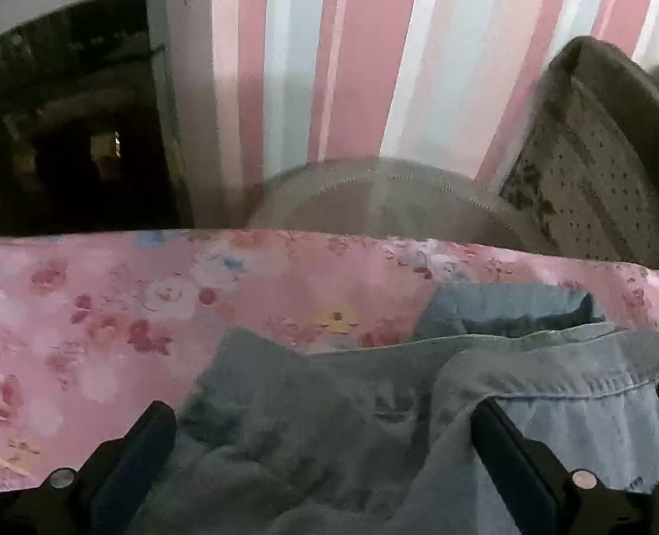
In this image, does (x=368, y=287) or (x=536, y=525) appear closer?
(x=536, y=525)

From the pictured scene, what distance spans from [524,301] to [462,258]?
67mm

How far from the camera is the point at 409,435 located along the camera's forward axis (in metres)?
0.151

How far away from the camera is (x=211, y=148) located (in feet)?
2.296

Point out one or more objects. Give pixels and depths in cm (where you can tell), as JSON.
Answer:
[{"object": "dark cabinet", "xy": [46, 123], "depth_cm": 30.0}, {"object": "light blue denim jacket", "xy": [353, 443], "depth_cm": 14.6}, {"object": "brown-covered chair", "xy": [639, 163]}, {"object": "pink flowered table cover", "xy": [46, 338], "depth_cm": 17.7}]

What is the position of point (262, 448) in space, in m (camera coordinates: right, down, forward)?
(-0.030, 0.079, 0.142)

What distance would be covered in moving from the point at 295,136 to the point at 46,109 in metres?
0.492

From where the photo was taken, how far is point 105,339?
7.26 inches

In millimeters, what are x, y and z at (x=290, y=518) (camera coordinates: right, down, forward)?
(-16, 103, 121)

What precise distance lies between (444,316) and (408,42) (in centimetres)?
57.2

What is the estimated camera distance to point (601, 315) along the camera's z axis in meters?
0.200

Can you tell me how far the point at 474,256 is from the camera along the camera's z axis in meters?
0.269

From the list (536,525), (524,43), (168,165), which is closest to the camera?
(536,525)

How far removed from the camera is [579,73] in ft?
1.587

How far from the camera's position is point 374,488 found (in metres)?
0.134

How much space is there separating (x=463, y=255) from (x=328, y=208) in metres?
0.426

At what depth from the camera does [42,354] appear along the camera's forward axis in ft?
0.554

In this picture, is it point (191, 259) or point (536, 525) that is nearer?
point (536, 525)
